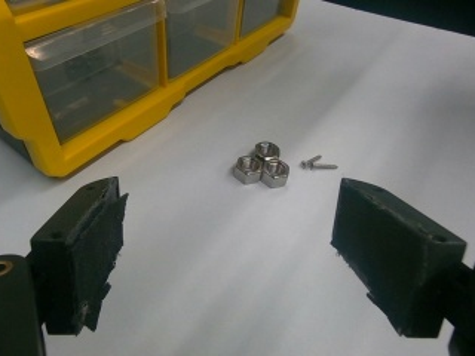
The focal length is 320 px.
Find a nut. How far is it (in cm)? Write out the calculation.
Pixel: (247, 169)
Opposite edges: (233, 169), (260, 169)
Size in the image = 260 − 233 = 27 px
Real size ≈ 2.1 cm
Depth = focal length × real size ÷ size in the image = 320 × 2.1 ÷ 27 = 24.9 cm
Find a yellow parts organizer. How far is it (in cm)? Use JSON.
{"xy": [88, 66], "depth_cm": 23.1}
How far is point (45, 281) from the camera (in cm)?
6.7
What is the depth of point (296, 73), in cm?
38.2
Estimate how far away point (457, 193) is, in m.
0.263
